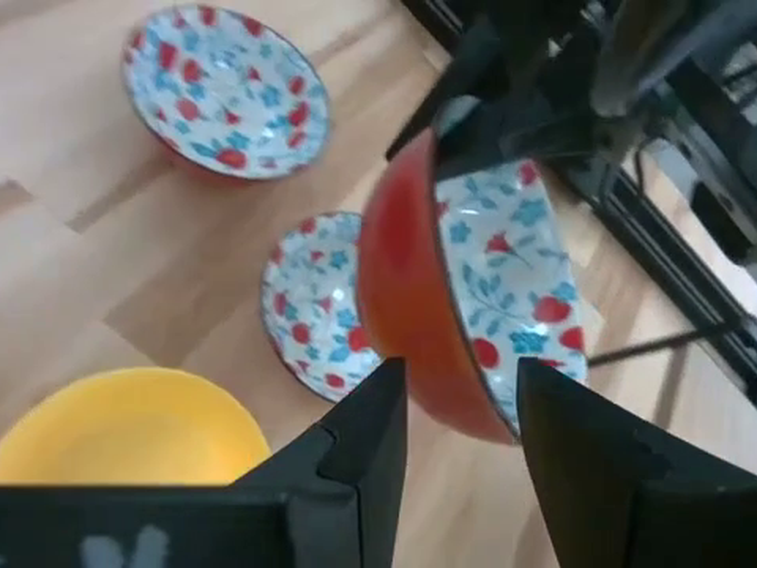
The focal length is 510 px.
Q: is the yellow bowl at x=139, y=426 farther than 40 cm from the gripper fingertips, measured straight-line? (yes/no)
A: no
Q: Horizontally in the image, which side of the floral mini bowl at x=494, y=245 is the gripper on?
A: left
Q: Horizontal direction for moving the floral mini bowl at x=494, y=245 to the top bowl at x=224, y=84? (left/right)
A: left
